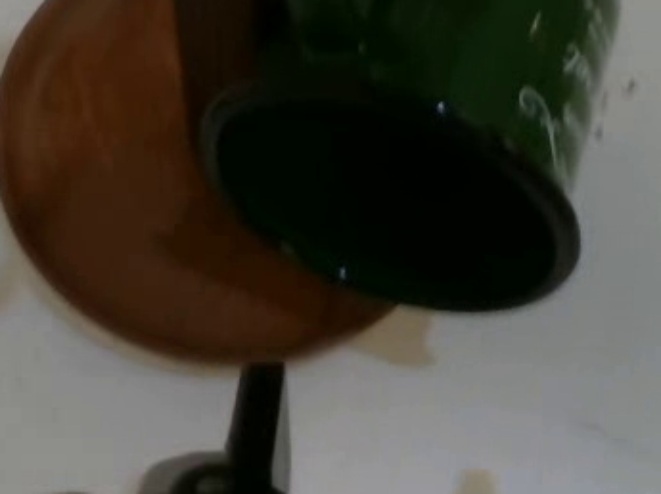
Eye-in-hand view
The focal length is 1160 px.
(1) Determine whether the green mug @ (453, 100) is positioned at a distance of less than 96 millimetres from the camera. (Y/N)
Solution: N
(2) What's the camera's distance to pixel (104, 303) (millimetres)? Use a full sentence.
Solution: Pixel (104, 303) appears at a camera distance of 342 millimetres.
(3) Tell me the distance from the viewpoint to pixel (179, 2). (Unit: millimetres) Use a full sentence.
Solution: Looking through the camera, pixel (179, 2) is about 270 millimetres away.
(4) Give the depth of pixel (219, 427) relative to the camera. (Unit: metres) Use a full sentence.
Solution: From the lens, pixel (219, 427) is about 0.343 metres away.
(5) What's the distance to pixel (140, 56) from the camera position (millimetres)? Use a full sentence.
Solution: In camera coordinates, pixel (140, 56) has a depth of 368 millimetres.
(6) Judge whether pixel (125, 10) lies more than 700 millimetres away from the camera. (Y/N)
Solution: N
